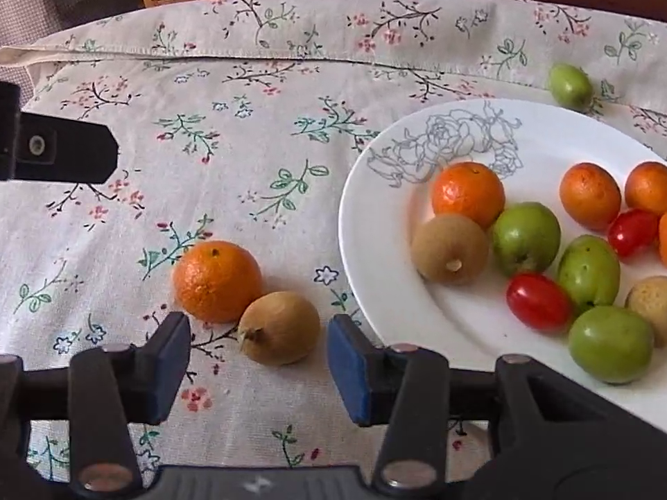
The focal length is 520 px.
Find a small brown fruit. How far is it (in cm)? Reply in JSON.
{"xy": [281, 326], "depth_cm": 17.4}
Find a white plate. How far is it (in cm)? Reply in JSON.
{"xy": [531, 142], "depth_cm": 25.0}
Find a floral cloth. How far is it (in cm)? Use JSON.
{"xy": [242, 111], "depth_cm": 30.5}
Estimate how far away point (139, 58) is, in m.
0.370
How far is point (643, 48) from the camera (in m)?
0.268
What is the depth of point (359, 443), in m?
0.159
